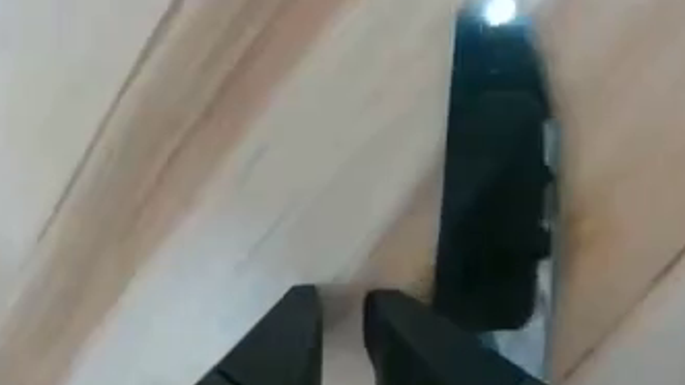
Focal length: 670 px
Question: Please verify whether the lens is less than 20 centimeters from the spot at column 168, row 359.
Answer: Yes

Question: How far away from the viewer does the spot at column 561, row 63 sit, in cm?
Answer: About 9.0 centimeters

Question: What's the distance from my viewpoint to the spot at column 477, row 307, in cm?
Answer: About 10.1 centimeters

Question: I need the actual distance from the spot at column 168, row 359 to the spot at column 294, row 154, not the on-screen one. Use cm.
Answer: About 4.1 centimeters

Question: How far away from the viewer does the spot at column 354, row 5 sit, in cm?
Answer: About 8.8 centimeters

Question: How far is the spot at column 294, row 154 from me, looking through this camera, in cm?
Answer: About 9.5 centimeters

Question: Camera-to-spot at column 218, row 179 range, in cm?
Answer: About 9.7 centimeters

